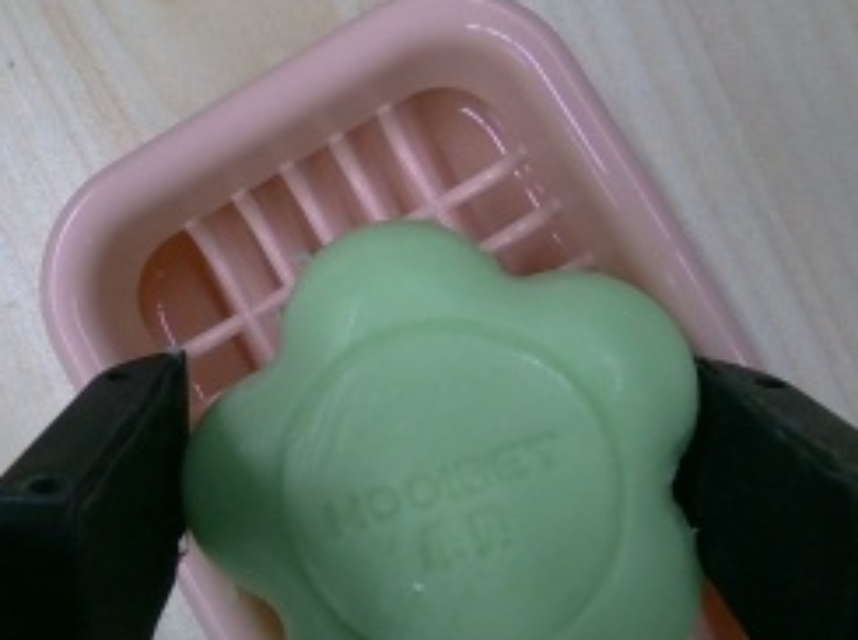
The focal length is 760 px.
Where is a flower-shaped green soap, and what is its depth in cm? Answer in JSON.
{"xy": [432, 470], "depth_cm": 8.7}
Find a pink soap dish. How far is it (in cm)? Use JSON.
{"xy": [432, 120], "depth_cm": 12.0}
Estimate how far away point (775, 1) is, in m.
0.13
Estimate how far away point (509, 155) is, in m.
0.12
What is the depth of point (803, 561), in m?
0.07
